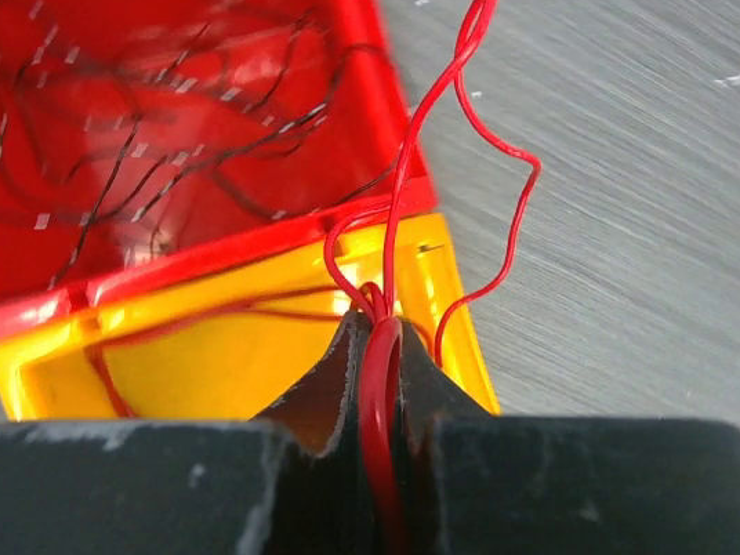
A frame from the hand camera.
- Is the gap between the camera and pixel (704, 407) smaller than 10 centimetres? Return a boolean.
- False
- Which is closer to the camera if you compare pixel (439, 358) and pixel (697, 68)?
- Pixel (439, 358).
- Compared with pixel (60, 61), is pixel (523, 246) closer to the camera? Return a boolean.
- False
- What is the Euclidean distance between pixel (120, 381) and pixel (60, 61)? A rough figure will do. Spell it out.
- Fourteen centimetres.
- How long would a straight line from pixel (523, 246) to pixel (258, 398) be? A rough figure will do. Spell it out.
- Sixteen centimetres.
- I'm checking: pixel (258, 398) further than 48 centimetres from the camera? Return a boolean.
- False
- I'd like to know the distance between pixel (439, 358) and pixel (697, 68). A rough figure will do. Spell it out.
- Twenty-three centimetres.
